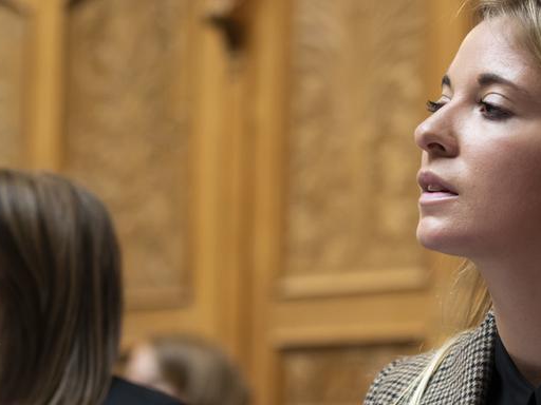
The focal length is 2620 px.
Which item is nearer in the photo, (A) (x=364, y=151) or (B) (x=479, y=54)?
(B) (x=479, y=54)

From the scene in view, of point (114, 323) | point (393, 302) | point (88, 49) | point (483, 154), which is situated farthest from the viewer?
point (88, 49)

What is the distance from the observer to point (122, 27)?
845 centimetres

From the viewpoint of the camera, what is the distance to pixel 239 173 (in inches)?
303

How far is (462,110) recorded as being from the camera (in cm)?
330

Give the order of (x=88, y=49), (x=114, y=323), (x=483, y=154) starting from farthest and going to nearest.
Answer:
(x=88, y=49) → (x=114, y=323) → (x=483, y=154)

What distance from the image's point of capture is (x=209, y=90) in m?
7.93

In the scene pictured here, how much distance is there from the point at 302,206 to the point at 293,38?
0.52 meters

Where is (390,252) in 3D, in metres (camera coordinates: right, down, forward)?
(0.32, 0.14, 7.09)

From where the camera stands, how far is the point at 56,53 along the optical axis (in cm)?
866

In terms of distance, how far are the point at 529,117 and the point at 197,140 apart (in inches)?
186

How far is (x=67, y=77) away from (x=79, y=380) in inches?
154

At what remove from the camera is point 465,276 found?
3727 mm

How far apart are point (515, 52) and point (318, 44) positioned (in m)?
4.18

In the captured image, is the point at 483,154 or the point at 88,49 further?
the point at 88,49

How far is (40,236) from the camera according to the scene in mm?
4946

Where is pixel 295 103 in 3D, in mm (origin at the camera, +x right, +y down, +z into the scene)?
(72, -285, 7556)

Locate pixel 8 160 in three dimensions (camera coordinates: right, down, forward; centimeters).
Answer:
(-89, -14, 894)

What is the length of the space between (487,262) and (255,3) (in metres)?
4.66

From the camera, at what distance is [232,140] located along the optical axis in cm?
775

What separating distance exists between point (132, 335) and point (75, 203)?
10.4ft

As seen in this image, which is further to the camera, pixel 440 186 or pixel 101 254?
pixel 101 254

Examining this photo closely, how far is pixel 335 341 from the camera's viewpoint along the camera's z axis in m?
7.23
